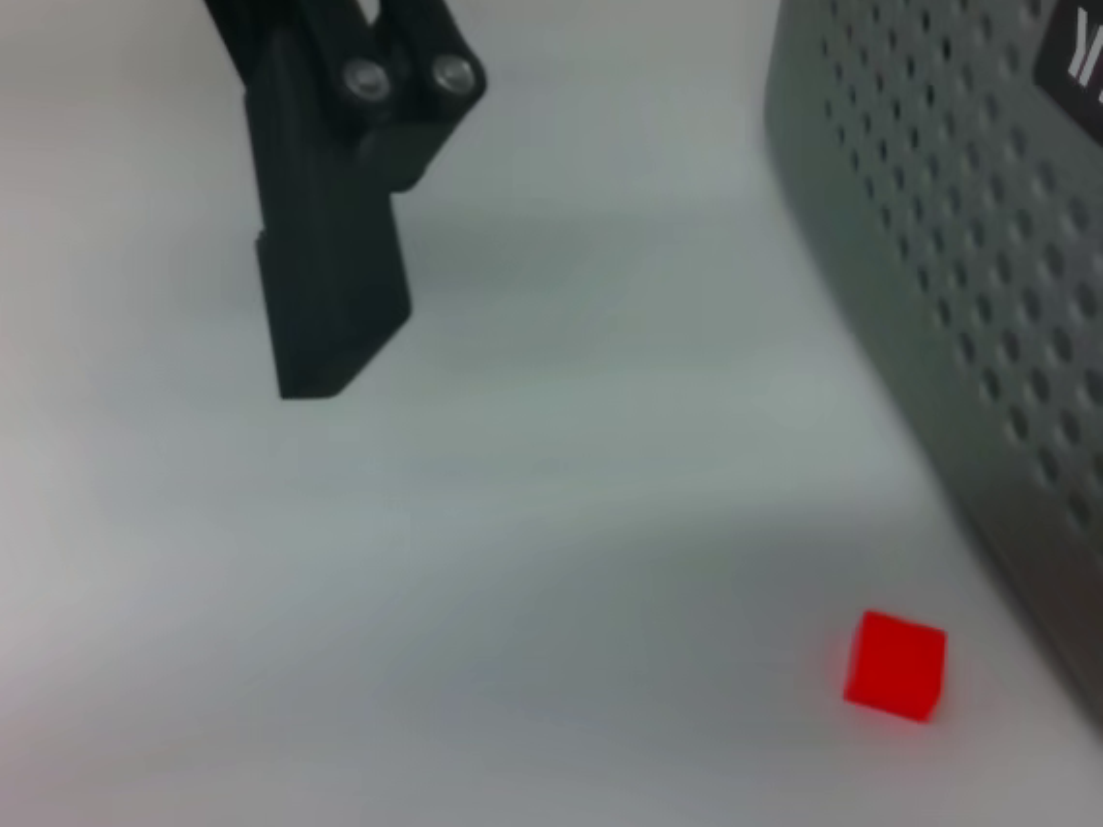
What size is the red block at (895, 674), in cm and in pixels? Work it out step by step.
True size ≈ 1.7 cm
Endpoints: (886, 709), (909, 623)
Apparent size = √((909 - 886)² + (709 - 623)²) = 89 px
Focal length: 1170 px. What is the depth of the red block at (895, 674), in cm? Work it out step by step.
Distance from the camera = focal length · true size / apparent size = 1170 · 1.7 / 89 = 22.3 cm
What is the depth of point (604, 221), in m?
0.312
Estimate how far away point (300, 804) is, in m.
0.210
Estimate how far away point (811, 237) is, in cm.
29.0
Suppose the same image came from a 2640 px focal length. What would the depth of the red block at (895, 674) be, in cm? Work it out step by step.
Distance from the camera = focal length · true size / apparent size = 2640 · 1.7 / 89 = 50.4 cm
